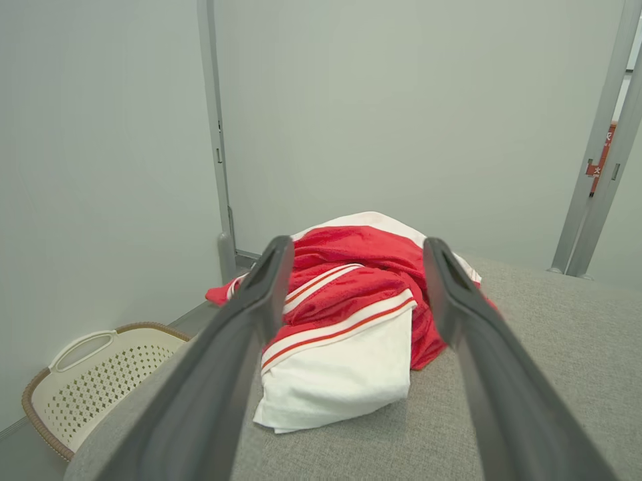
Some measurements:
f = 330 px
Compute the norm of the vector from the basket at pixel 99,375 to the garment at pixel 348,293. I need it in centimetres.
Just about 62.7 cm.
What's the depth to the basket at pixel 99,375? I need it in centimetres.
I'd estimate 66.2 cm.
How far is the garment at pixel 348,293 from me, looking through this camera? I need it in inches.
11.2 in from the camera.
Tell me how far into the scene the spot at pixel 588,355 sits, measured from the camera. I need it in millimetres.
300 mm.
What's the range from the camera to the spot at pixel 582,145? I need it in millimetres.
That's 630 mm.
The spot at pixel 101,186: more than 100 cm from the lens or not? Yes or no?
No.
